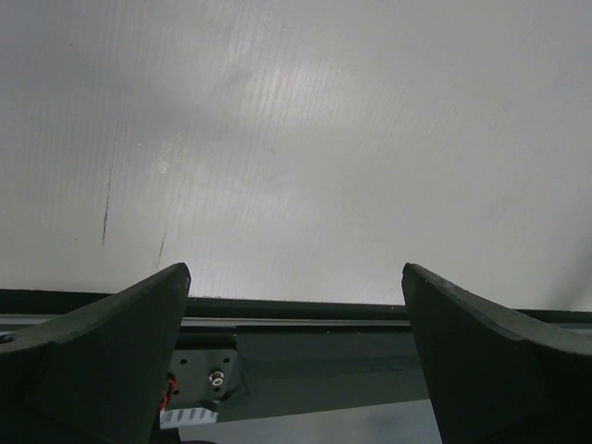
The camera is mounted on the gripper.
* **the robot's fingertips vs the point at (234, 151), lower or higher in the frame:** Lower
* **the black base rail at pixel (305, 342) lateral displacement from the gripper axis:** Right by 1 cm
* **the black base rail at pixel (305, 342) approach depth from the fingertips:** 7 cm
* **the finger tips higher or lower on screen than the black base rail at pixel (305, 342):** Higher
